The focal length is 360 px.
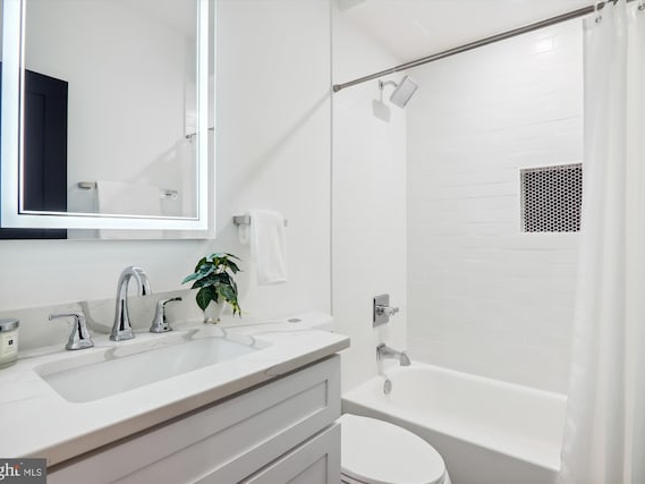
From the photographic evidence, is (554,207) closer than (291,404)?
No

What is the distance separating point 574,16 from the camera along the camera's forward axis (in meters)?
1.13

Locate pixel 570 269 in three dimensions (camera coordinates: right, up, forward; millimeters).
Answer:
(1323, -145, 1891)

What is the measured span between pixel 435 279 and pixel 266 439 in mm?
1789

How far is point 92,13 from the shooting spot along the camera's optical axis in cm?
102

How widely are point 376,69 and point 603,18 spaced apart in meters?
1.23

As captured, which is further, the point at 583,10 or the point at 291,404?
the point at 583,10

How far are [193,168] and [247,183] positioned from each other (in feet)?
0.73

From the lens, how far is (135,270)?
95 centimetres

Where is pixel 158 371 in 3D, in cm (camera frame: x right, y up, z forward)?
(-44, -35, 98)

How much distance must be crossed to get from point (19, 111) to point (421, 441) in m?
1.67

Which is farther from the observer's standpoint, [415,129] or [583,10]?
[415,129]

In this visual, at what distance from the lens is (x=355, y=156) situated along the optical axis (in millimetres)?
2029

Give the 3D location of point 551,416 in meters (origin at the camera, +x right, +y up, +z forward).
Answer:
(1.19, -0.91, 1.85)

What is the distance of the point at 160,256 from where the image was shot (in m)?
1.13

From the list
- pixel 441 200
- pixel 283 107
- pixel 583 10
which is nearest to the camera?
pixel 583 10

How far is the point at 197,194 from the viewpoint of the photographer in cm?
126

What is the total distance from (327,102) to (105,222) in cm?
122

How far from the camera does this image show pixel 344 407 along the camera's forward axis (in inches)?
73.3

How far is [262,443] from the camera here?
2.56 feet

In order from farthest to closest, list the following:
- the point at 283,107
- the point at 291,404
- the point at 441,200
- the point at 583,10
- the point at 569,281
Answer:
the point at 441,200 → the point at 569,281 → the point at 283,107 → the point at 583,10 → the point at 291,404

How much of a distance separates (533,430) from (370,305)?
42.2 inches

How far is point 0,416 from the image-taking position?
0.57 m
